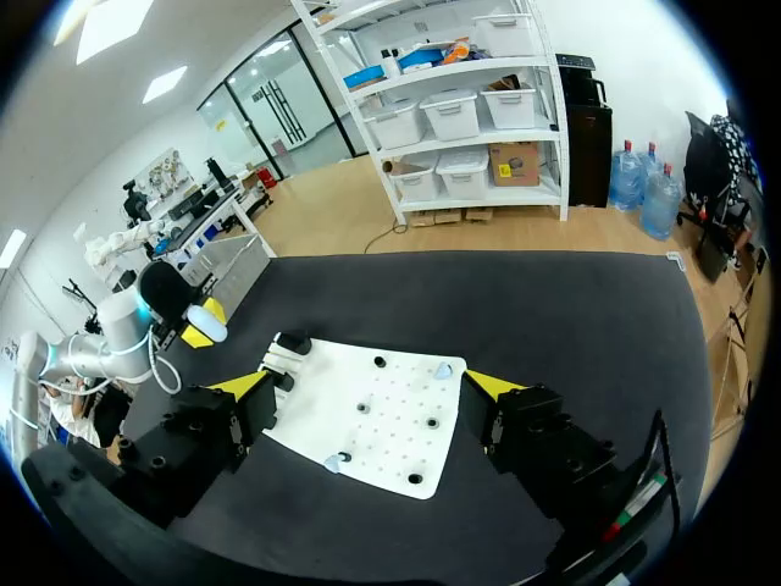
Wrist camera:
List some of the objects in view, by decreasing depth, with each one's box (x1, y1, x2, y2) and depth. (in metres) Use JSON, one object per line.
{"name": "brown cardboard box", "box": [410, 211, 436, 227], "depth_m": 1.743}
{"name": "brown cardboard box", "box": [434, 209, 462, 225], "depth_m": 1.638}
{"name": "white plastic storage bin", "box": [390, 151, 444, 201], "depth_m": 1.579}
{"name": "brown cardboard box", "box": [466, 208, 493, 221], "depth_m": 1.560}
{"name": "white plastic storage bin", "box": [437, 146, 489, 200], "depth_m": 1.339}
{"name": "brown cardboard box", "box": [489, 143, 539, 187], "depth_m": 1.290}
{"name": "white metal shelf", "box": [399, 171, 561, 212], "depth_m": 1.267}
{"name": "white plastic storage bin", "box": [365, 99, 425, 149], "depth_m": 1.235}
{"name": "blue plastic tray", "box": [343, 65, 384, 88], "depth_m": 1.144}
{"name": "white metal shelf", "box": [377, 115, 560, 159], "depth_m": 1.103}
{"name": "white plastic storage bin", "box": [420, 89, 480, 140], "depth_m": 1.067}
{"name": "white plastic storage bin", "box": [481, 87, 536, 129], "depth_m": 0.973}
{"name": "white perforated board", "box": [264, 339, 466, 499], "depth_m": 0.251}

